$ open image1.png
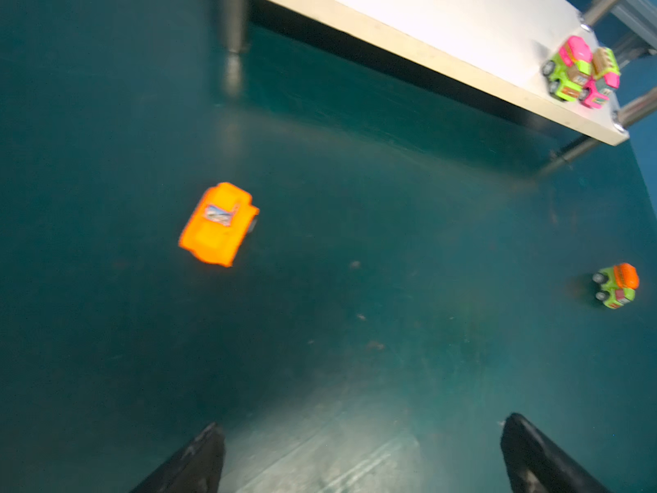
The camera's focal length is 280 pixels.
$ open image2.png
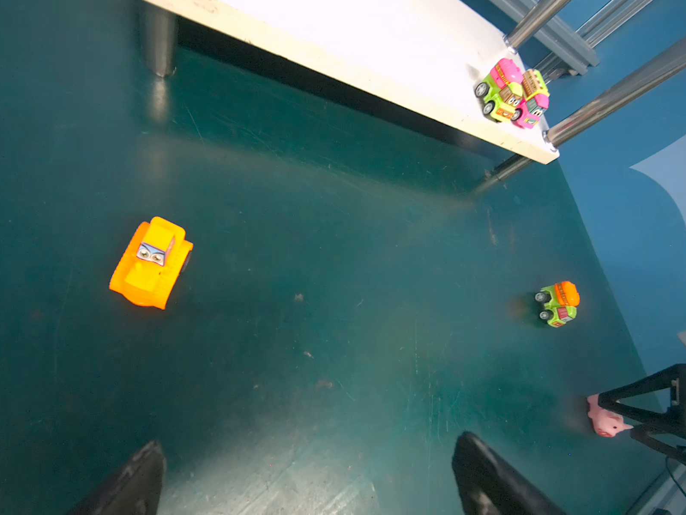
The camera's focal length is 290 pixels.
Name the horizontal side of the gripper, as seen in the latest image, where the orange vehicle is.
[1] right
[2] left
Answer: 2
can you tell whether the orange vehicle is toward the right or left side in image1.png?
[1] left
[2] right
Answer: 1
